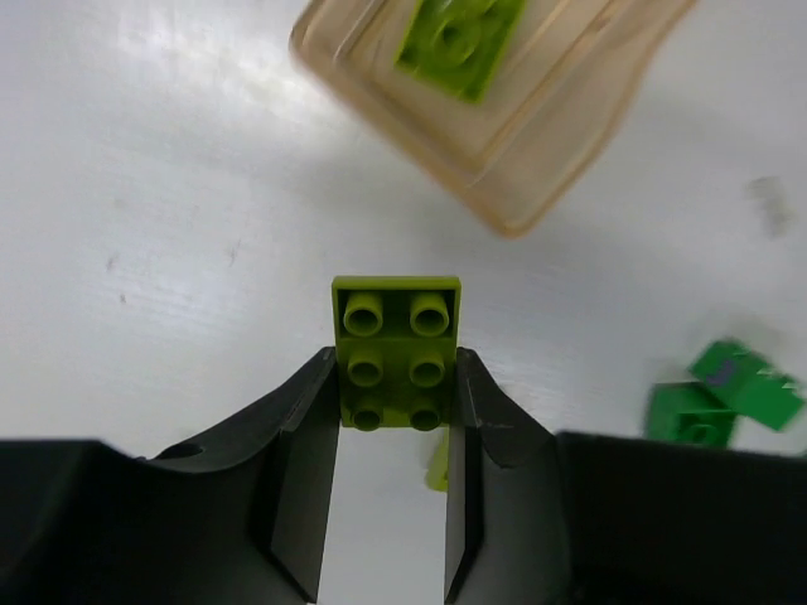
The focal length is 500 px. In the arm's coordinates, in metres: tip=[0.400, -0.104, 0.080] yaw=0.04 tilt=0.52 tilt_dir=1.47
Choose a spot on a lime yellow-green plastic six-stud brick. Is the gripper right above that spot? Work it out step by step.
Lime yellow-green plastic six-stud brick: at (396, 332)
Going straight down, the gripper lands at: (377, 288)
Gap right in the picture ≈ 0.003 m
Gap up in the picture ≈ 0.015 m, after correcting for the viewing angle (in raw pixels, the point is below the landing spot)
Picture right, in the arm's axes = (cos(yaw), sin(yaw)) = (cos(0.04), sin(0.04)) = (0.999, 0.040)
Picture up, in the arm's axes = (-sin(yaw), cos(yaw)) = (-0.040, 0.999)
Move = gap right × picture right + gap up × picture up = 0.003 × (0.999, 0.040) + 0.015 × (-0.040, 0.999) = (0.002, 0.015) m
Goal = tip + move = (0.400, -0.104) + (0.002, 0.015) = (0.402, -0.089) m
Distance to move = √(0.002² + 0.015²) = 0.015 m
Lined up (within 0.02 m)? 0.015 < 0.02, so yes
